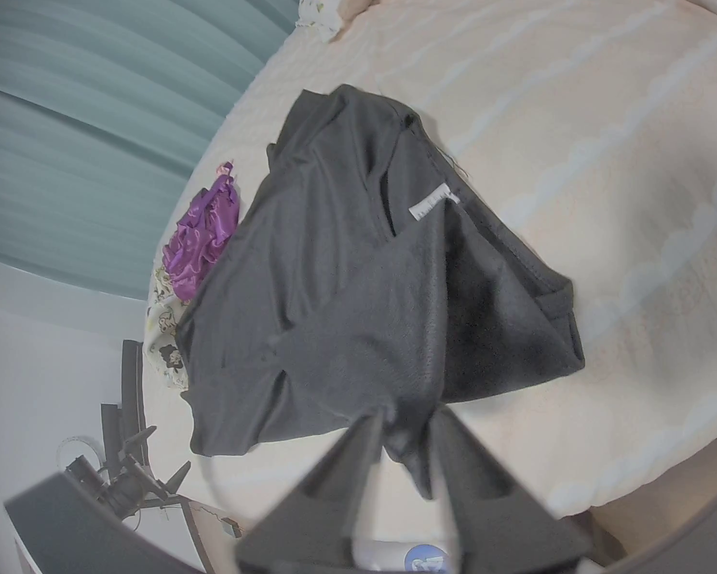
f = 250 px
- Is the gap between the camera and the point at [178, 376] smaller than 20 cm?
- Nope.
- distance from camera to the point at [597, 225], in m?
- The camera is 0.093 m from the point at [597, 225].
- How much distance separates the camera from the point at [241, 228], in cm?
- That's 38.7 cm.
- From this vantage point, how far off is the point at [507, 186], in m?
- Its depth is about 0.133 m.
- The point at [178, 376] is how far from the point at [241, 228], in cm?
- The distance is about 35.9 cm.
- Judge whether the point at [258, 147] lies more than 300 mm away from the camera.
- Yep.
